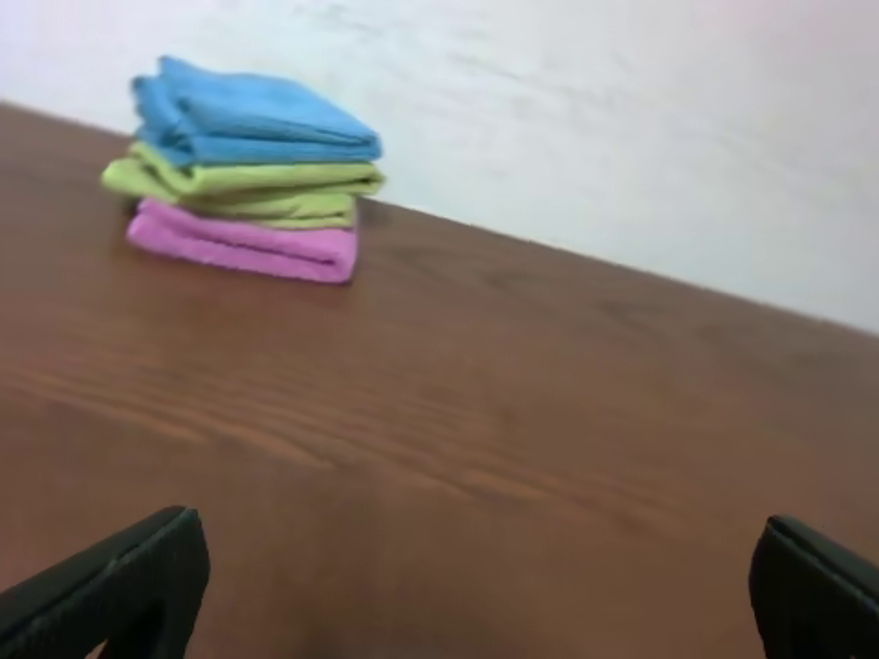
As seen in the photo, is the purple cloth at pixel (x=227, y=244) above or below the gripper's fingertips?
Above
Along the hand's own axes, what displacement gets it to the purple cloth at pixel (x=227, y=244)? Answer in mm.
179 millimeters to the left, 60 millimeters down, 340 millimeters forward
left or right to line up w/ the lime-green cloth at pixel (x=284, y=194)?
Left
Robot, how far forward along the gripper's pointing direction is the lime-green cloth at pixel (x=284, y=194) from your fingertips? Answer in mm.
Approximately 374 millimeters
